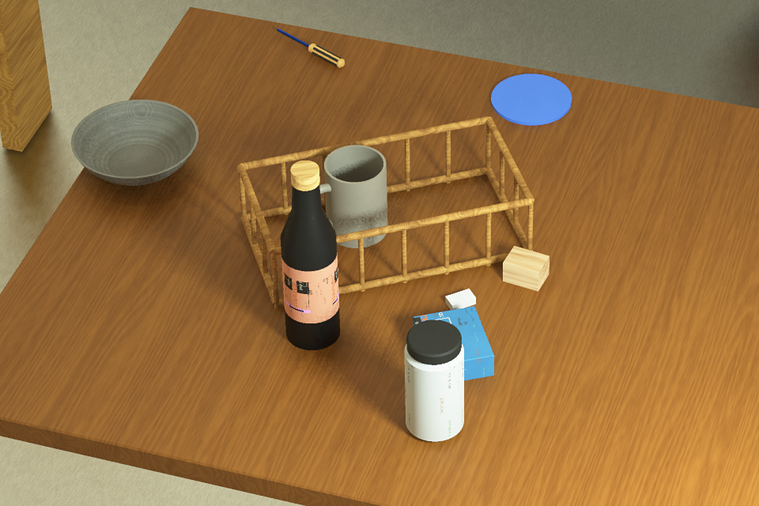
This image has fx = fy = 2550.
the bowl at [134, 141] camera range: 10.1 feet
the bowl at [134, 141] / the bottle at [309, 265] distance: 1.5 feet
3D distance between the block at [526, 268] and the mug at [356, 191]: 0.7 feet
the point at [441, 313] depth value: 9.2 feet
